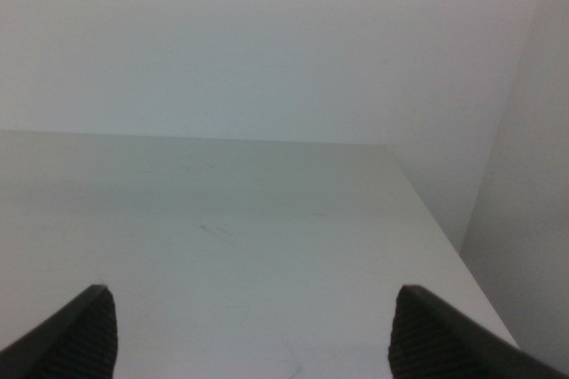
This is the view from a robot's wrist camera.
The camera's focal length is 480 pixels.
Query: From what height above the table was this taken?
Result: 245mm
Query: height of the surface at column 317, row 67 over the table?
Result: 108mm
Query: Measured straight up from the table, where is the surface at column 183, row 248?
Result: 0mm
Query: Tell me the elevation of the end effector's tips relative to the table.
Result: 164mm
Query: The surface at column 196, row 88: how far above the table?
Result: 73mm
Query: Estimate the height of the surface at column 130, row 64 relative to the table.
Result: 101mm
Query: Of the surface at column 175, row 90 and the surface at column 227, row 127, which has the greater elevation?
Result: the surface at column 175, row 90
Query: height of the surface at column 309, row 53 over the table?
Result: 125mm
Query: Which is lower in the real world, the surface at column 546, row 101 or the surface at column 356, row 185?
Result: the surface at column 356, row 185
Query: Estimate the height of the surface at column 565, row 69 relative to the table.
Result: 138mm
